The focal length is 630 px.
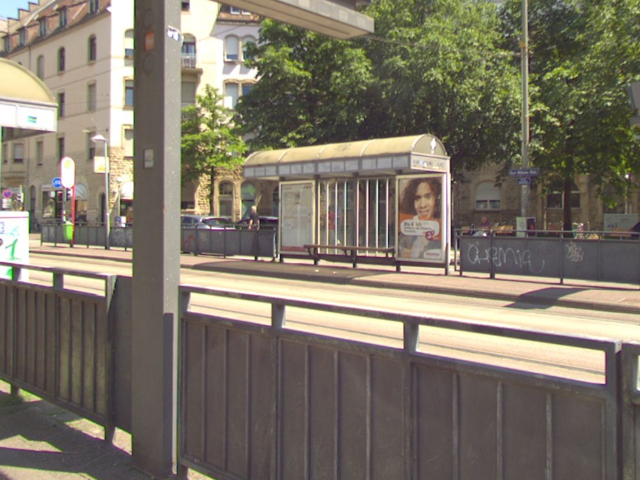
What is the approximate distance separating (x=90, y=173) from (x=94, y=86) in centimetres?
605

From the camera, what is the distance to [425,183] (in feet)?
44.6

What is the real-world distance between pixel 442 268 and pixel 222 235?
7.64m

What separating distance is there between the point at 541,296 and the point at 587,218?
32490 mm

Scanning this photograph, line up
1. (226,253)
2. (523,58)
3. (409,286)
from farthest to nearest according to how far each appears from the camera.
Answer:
(523,58) > (226,253) > (409,286)

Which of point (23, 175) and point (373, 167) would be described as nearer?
point (373, 167)

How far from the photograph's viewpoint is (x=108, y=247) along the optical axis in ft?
76.5

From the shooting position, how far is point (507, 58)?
22.1 meters

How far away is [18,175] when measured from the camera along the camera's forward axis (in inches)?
2104

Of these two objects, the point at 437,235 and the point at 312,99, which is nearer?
the point at 437,235

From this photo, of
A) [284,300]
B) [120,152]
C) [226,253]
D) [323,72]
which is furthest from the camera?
[120,152]

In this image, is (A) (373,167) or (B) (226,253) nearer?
(A) (373,167)

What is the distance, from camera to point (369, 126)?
2910 centimetres

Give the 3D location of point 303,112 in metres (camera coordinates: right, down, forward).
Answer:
(-0.76, -5.78, 29.27)

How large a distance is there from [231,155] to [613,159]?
89.4ft

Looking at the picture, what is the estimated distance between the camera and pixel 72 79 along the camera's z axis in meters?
47.6

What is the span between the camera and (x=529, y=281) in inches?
489

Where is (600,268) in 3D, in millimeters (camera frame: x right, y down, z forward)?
(4996, 494, 11185)

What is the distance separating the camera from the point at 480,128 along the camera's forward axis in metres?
23.1

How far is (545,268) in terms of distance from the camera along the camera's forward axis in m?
11.9

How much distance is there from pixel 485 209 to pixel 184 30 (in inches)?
1646

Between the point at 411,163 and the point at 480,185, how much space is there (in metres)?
32.3

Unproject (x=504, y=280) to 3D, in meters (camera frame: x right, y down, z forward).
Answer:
(3.67, 0.78, 12.61)
